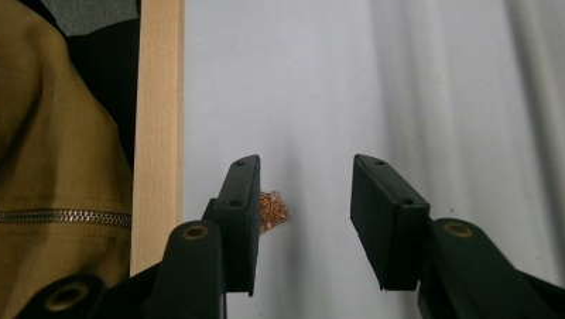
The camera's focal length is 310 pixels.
Of the point at (173, 130) and the point at (290, 308), nearest the camera position is the point at (290, 308).
Measured from the camera, the point at (156, 61) is 7.1 inches away.
The point at (328, 139) and the point at (156, 24) differ in depth, and the closer of them is the point at (328, 139).
The camera depth at the point at (514, 9) is 6.4 inches.
By my estimate, the point at (294, 273) is 5.6 inches from the camera.
Going straight from the point at (514, 9) to the point at (156, 24) covers 7.9 inches.
The Euclidean distance from the point at (173, 130) to the point at (290, 308) measures 4.4 inches.
